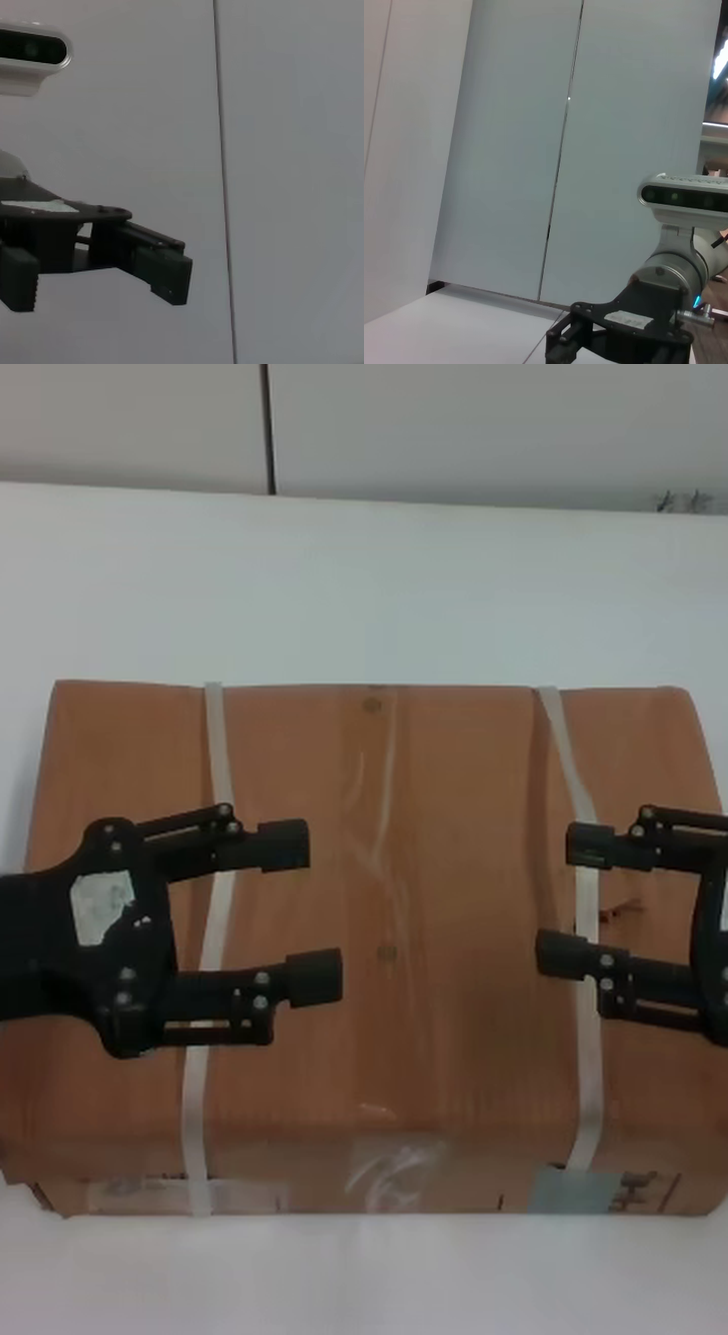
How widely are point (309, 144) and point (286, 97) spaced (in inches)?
2.94

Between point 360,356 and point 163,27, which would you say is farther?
point 360,356

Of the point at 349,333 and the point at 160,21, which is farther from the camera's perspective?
the point at 349,333

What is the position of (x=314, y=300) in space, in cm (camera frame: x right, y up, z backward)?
(18.9, -16.9, -98.8)

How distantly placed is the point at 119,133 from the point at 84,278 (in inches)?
7.50

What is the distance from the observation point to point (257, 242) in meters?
0.941

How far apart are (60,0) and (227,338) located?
19.77 inches

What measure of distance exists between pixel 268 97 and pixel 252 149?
0.071 meters

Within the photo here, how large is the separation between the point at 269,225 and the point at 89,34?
1.166 feet

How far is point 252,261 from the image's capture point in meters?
0.945

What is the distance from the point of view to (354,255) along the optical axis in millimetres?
992

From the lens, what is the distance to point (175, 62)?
849 millimetres

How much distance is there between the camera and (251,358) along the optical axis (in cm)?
97.6

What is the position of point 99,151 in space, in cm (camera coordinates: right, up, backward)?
(-10.2, 3.8, -83.9)

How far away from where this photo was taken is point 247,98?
0.892 m

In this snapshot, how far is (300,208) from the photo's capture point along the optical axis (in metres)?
0.951

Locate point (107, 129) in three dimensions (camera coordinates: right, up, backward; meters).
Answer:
(-0.092, 0.065, -0.836)

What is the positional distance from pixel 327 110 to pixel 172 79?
224 millimetres

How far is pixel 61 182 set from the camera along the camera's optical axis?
0.829 m

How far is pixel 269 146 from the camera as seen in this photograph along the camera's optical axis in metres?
0.916
